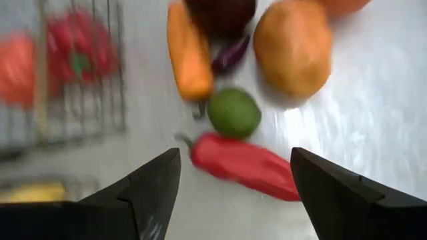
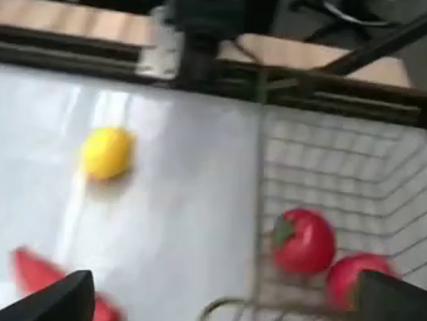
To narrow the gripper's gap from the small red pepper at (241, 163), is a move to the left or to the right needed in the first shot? right
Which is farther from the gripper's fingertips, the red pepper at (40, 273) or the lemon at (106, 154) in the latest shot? the lemon
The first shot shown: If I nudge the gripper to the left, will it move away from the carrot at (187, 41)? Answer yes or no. no
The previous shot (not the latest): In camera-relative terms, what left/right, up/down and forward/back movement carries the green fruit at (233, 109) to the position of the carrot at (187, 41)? left: 4.6cm; up: 7.3cm; forward: 2.4cm
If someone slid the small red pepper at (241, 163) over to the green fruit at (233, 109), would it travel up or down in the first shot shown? up
